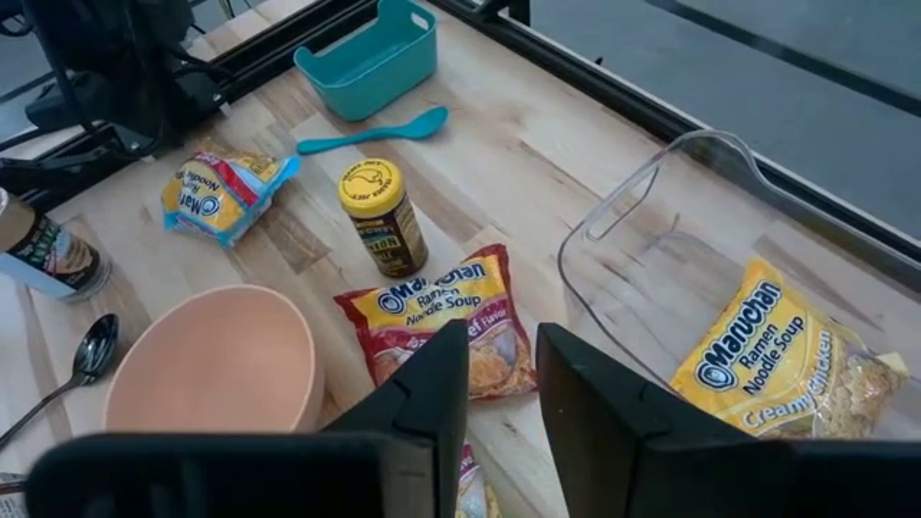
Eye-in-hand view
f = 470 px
Were the yellow ramen packet at (782, 373) and the yellow-lidded jar swapped, would the camera then see the yellow ramen packet at (782, 373) to the right or left of the yellow-lidded jar? Left
Going by the picture, should the yellow ramen packet at (782, 373) be shifted right or left to make it more off-centre? Right
